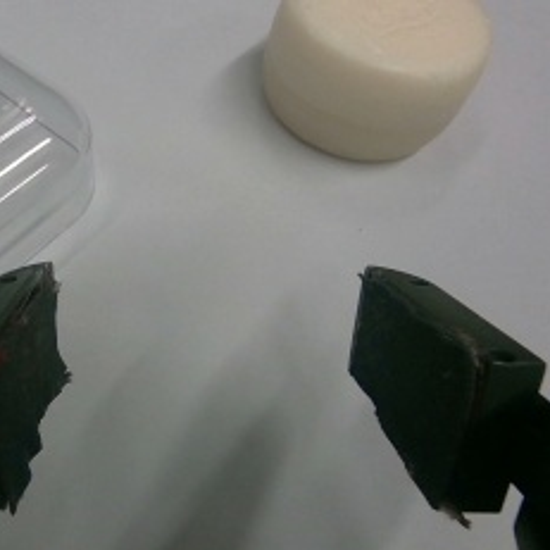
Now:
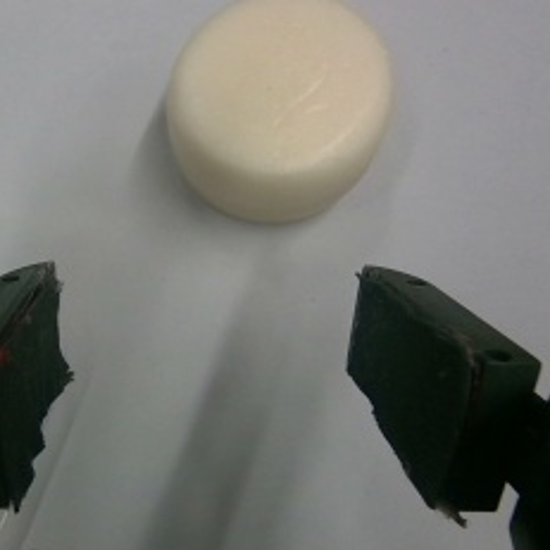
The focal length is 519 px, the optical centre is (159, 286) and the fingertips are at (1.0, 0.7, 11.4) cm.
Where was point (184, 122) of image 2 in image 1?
[296, 5]
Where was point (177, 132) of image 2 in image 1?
[282, 23]
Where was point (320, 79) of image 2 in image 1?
[432, 16]
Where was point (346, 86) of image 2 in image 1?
[455, 28]
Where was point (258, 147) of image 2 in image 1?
[362, 40]
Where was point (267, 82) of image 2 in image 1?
[383, 3]
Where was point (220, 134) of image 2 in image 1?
[329, 20]
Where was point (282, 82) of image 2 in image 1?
[394, 11]
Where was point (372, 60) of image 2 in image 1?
[481, 20]
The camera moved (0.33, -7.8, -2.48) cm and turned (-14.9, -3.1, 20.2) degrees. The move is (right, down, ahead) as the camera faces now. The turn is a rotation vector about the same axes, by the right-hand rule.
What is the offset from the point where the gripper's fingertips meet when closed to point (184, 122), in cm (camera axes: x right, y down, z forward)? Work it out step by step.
Same point in image 1: (296, 5)
Lens distortion: small
With the camera's turn undone = (296, 5) rotated by (14.9, 3.1, -20.2) degrees = (202, -253)
Parallax in y = -253 - 122 = -375 px
Pixels from centre = -253 - 286 = -539 px
Depth = (focal length × move down - pixels from centre × move ahead) / parallax = (519 × (-7.8) - (-539) × (-2.48)) / (-375) = (-4048.2 - 1336.72) / (-375) = -5384.92 / (-375) = 14.4 cm
Right of the camera = (x - centre x) × depth / focal length = (184 - 159) × 14.4 / 519 = 0.7 cm
Down from the camera = (y - centre y) × depth / focal length = (122 - 286) × 14.4 / 519 = -4.6 cm
Offset = (right, down, depth) - fingertips = (0.7, -4.6, 14.4) - (1.0, 0.7, 11.4) = (-0.3, -5.3, 3.0) cm
If I closed now, would that point be between the fingertips? no
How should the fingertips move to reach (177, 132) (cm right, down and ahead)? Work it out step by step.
Same point in image 1: (282, 23)
Lens distortion: small
With the camera's turn undone = (282, 23) rotated by (14.9, 3.1, -20.2) degrees = (193, -220)
Parallax in y = -220 - 132 = -352 px
Pixels from centre = -220 - 286 = -506 px
Depth = (focal length × move down - pixels from centre × move ahead) / parallax = (519 × (-7.8) - (-506) × (-2.48)) / (-352) = (-4048.2 - 1254.88) / (-352) = -5303.08 / (-352) = 15.1 cm
Right of the camera = (x - centre x) × depth / focal length = (177 - 159) × 15.1 / 519 = 0.5 cm
Down from the camera = (y - centre y) × depth / focal length = (132 - 286) × 15.1 / 519 = -4.5 cm
Offset = (right, down, depth) - fingertips = (0.5, -4.5, 15.1) - (1.0, 0.7, 11.4) = (-0.5, -5.2, 3.7) cm
If I closed now, would that point be between the fingertips? no
